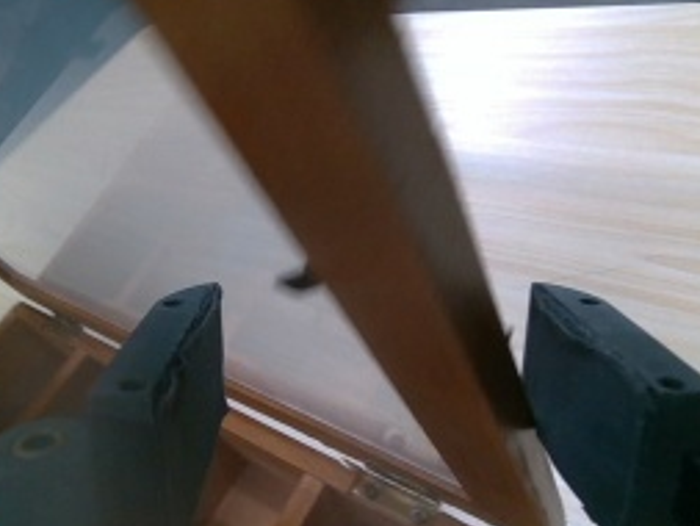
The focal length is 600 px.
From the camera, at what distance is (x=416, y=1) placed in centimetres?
161.5

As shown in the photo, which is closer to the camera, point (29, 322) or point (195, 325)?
point (195, 325)

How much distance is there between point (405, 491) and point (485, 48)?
11.45 inches

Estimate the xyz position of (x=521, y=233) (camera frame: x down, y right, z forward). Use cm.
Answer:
(-1.3, 7.6, 27.3)

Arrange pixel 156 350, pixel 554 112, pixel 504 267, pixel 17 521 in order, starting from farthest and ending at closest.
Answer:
pixel 554 112 > pixel 504 267 > pixel 156 350 > pixel 17 521

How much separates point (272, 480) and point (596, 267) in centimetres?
15.6

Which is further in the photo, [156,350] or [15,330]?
[15,330]

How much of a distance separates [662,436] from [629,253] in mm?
193

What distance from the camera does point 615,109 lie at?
303mm

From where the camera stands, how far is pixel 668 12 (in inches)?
13.26

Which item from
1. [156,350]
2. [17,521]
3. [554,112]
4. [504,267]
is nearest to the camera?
[17,521]

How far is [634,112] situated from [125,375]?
0.29m

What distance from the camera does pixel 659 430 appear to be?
0.236ft

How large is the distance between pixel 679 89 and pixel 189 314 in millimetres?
290

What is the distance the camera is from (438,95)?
361mm

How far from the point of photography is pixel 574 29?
1.169 ft

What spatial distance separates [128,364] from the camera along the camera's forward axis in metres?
0.07

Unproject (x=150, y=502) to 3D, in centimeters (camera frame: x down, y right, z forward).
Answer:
(2.8, -2.4, 6.8)

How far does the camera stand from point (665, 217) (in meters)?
0.25

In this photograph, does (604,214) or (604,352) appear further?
(604,214)

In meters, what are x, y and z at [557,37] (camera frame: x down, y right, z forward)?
(-0.129, 0.119, 0.357)

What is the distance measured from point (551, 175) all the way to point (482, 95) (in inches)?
3.17

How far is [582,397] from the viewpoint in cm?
8.5
